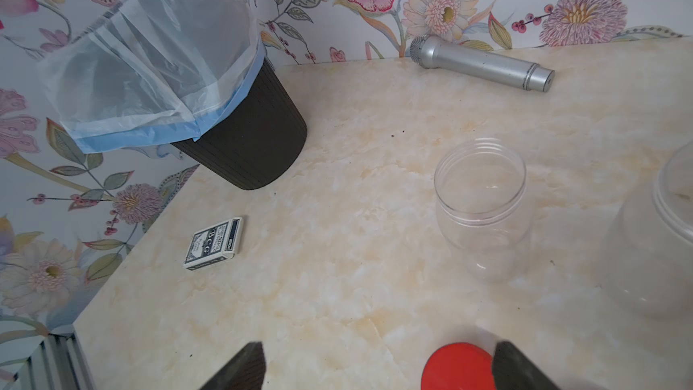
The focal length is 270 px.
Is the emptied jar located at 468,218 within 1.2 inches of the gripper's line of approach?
No.
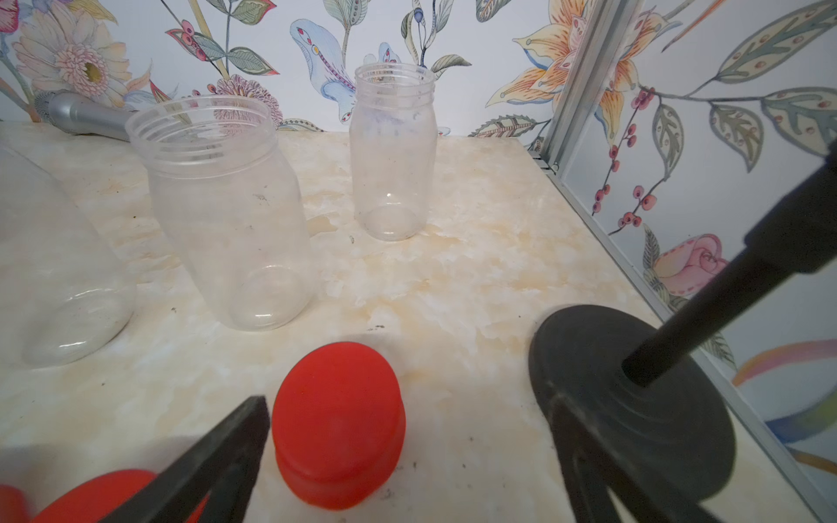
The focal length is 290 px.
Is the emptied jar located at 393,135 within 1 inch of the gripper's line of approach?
No.
